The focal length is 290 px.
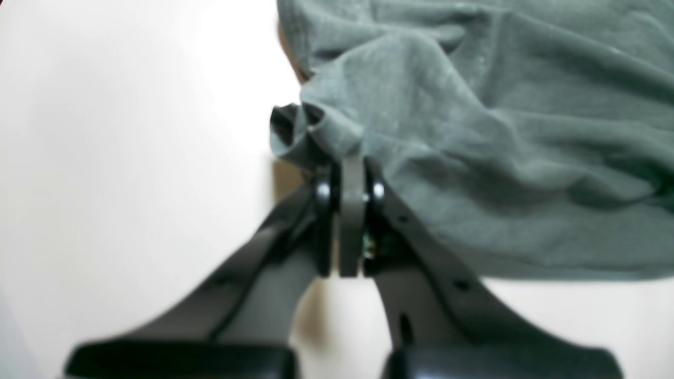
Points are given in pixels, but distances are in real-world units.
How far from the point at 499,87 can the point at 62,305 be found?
29.4 cm

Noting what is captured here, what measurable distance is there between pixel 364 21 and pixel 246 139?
0.106m

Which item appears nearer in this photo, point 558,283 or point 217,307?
point 217,307

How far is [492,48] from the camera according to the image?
0.177m

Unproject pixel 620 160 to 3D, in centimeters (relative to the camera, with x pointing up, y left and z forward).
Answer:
(2.0, -17.0, 17.3)

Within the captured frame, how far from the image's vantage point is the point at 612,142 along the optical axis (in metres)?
0.172

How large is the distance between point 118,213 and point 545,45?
0.282 metres

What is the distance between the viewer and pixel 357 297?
6.82 inches

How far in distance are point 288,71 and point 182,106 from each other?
70mm

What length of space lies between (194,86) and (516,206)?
211mm

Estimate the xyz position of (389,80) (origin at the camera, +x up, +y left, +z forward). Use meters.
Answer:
(0.063, -0.027, 0.161)

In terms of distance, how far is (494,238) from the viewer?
0.167 meters

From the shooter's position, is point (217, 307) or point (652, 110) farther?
point (652, 110)

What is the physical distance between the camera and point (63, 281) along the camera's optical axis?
0.164m

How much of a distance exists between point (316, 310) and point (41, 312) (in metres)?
0.159

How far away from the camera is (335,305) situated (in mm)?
172

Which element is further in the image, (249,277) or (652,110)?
(652,110)

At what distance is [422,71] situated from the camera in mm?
163

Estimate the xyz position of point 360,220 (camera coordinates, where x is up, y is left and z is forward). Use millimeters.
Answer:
(-10, -6, 98)

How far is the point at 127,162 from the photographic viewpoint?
0.566ft

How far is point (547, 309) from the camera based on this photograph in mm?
181
